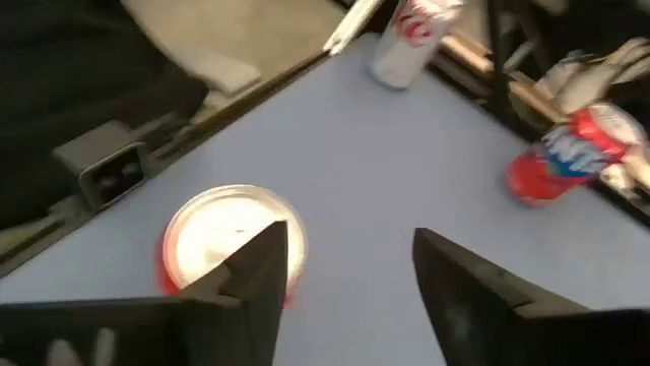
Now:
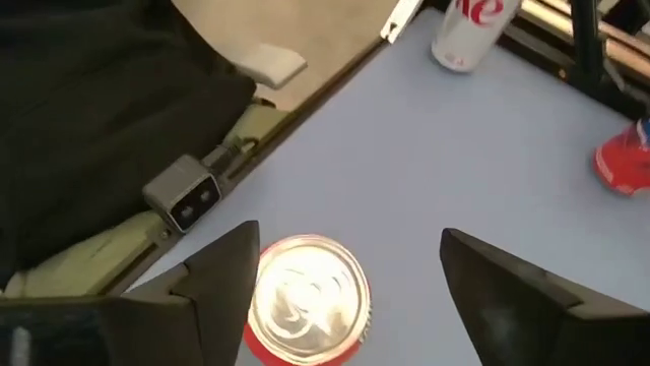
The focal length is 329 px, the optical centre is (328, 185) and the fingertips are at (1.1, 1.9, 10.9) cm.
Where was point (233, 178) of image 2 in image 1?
[162, 159]
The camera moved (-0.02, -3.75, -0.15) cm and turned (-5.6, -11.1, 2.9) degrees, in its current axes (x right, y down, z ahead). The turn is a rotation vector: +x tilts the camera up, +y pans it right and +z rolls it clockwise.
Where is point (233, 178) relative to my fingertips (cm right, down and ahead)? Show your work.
Match in image 1: (162, 159)
Lens distortion: small
Corrected for the turn = (162, 159) rotated by (5.6, 11.1, -2.9) degrees = (233, 136)
Shift in y = 136 - 178 = -42 px
Pixels from centre = 136 - 185 = -49 px
Depth = (focal length · move down - pixels from centre · move ahead) / shift = (329 · (-3.75) - (-49) · (-0.15)) / (-42) = (-1233.75 - 7.35) / (-42) = -1241.1 / (-42) = 29.5 cm
Right of the camera = (x - centre x) · depth / focal length = (233 - 328) · 29.5 / 329 = -8.5 cm
Down from the camera = (y - centre y) · depth / focal length = (178 - 185) · 29.5 / 329 = -0.6 cm
Offset = (right, down, depth) - fingertips = (-8.5, -0.6, 29.5) - (1.1, 1.9, 10.9) = (-9.6, -2.5, 18.6) cm
Would the fingertips close on that exact spot? no
